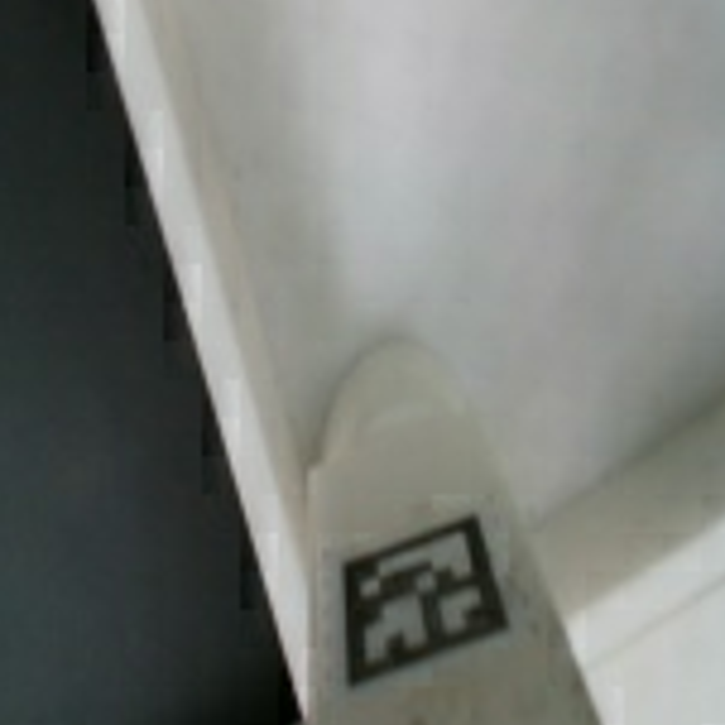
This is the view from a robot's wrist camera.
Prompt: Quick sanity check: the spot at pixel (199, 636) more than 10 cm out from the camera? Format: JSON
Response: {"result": true}

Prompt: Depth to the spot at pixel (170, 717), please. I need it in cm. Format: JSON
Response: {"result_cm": 16.9}

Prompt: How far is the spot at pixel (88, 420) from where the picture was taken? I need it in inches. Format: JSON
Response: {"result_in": 6.2}

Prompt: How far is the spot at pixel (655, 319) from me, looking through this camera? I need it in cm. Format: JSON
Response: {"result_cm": 15.4}

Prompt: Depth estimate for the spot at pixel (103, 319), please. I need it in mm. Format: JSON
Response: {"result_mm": 154}

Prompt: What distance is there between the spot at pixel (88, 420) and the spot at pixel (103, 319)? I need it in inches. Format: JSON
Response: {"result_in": 0.5}

